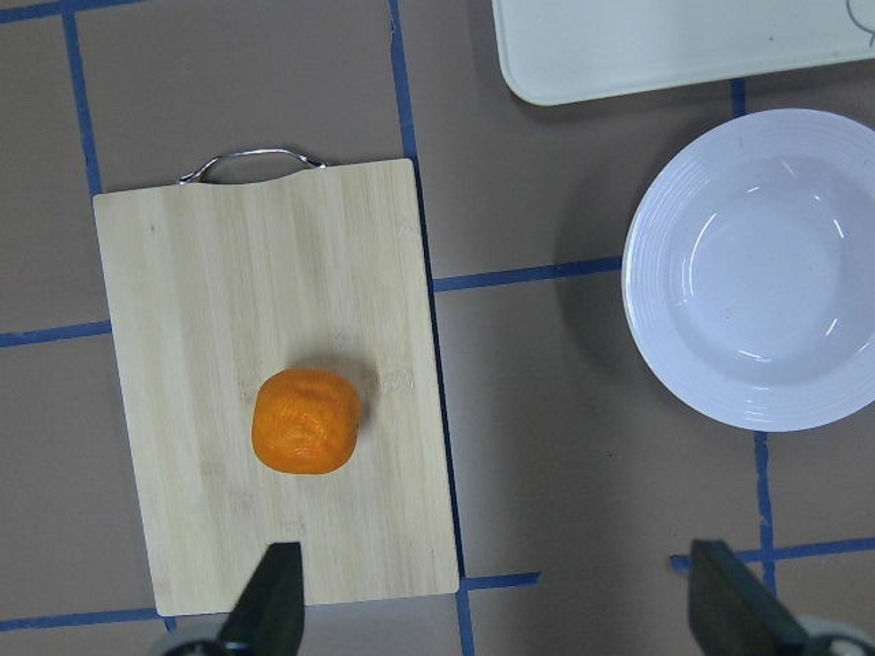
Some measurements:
As seen from the camera, a string stretched from the orange at [308, 409] to the gripper would run in which direction, left or right?
Right.
When packing items in order from the camera's right side to its left side, would the gripper be packed after the orange at [308, 409]?
No.
